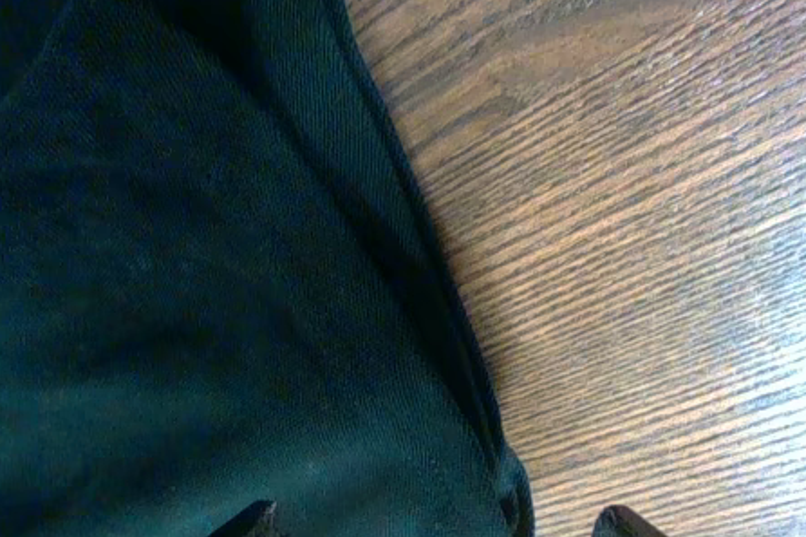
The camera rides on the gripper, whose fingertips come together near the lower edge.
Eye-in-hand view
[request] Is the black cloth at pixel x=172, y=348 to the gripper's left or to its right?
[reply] left
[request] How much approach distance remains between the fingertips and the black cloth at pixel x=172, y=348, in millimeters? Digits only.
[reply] 61
